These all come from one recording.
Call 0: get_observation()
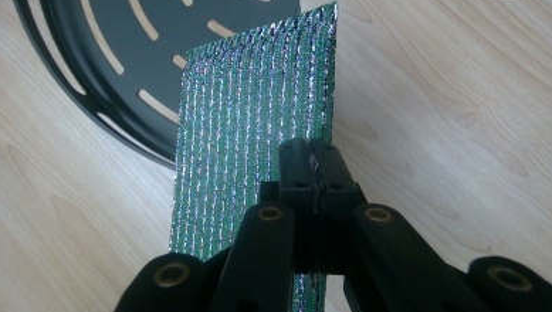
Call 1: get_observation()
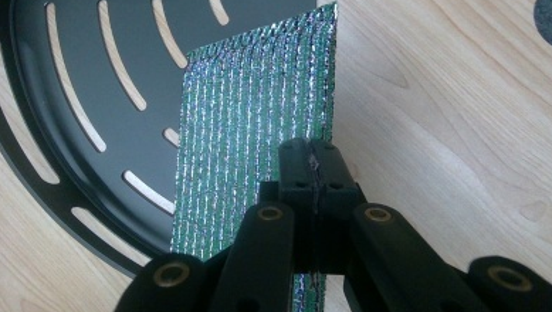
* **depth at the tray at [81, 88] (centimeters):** 21.4
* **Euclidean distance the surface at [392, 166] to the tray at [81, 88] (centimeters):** 21.7
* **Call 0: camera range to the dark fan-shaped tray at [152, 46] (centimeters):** 25.2
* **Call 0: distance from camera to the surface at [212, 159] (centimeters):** 16.3
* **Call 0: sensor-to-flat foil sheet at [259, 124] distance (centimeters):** 14.3
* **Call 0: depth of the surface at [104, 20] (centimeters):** 25.6
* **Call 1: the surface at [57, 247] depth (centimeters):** 21.2
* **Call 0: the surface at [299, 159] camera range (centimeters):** 9.6
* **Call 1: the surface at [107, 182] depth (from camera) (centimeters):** 20.9
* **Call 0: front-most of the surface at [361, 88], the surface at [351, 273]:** surface at [351, 273]
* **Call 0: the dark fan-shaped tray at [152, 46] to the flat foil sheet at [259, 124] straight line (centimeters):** 16.3
